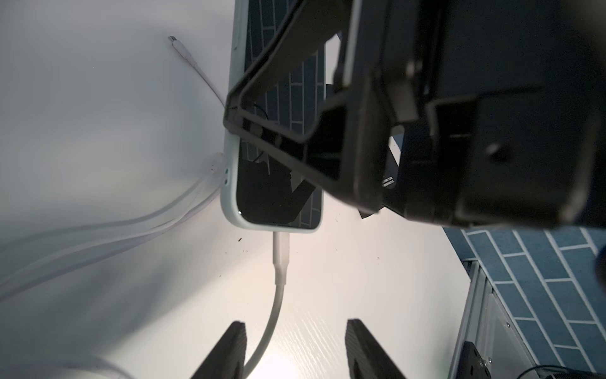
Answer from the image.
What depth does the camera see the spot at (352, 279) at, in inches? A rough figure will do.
I'd estimate 10 inches.
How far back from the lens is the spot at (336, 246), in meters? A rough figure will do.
Its depth is about 0.26 meters.
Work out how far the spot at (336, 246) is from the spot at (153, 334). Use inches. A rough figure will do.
It's about 8 inches.
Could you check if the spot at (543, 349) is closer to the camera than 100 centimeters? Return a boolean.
True
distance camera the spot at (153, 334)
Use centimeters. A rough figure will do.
About 14 centimeters from the camera.
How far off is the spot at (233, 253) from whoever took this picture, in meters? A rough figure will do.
Maybe 0.19 meters.
